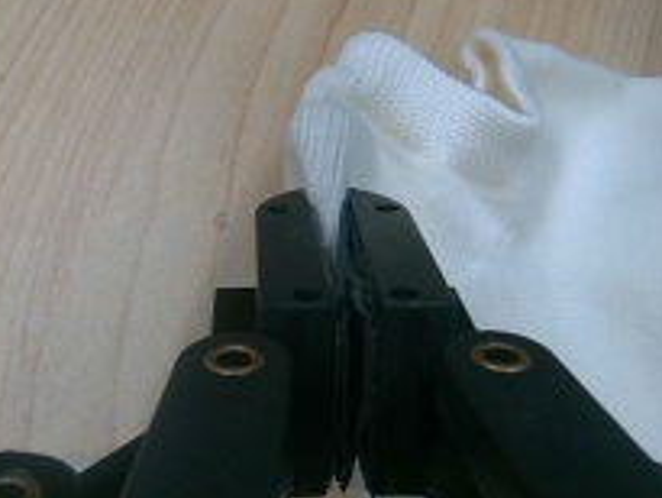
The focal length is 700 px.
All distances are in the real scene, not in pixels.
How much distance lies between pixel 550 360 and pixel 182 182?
95mm

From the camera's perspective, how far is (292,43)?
166 millimetres

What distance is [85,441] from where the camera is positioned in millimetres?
126

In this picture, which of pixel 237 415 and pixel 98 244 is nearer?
pixel 237 415

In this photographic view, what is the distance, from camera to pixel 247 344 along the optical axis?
0.080m

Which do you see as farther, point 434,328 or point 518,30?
point 518,30

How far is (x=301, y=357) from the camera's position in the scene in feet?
0.280

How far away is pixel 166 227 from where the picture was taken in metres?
0.145

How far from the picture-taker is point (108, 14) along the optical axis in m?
0.169

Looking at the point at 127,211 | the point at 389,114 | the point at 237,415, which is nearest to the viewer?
the point at 237,415

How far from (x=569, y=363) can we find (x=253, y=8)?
0.359 ft

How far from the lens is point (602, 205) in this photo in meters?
0.138

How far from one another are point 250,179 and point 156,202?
2.1 cm

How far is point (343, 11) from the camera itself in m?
0.170

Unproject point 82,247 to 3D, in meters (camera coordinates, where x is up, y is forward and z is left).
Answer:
(0.000, 0.143, 0.052)

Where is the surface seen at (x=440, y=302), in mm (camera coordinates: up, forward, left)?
(-6, 83, -13)

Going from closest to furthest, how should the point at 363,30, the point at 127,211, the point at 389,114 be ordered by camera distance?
1. the point at 389,114
2. the point at 127,211
3. the point at 363,30

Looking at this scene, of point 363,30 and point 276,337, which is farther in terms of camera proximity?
point 363,30

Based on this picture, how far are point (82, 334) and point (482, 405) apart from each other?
0.299 ft

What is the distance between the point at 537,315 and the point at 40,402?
93 millimetres

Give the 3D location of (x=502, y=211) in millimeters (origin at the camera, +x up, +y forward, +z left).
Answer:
(7, 131, -31)

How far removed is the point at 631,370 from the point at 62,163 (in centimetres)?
12.0

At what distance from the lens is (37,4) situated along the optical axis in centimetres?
17.0
